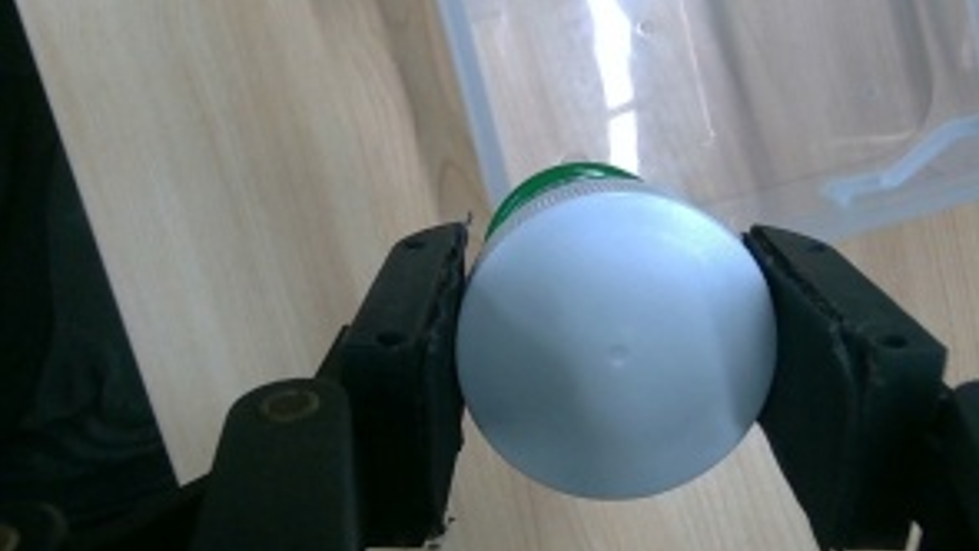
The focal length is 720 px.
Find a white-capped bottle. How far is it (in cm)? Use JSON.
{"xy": [605, 346], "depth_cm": 8.7}
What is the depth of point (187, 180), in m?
0.267
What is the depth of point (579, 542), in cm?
28.6
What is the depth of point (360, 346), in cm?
7.3
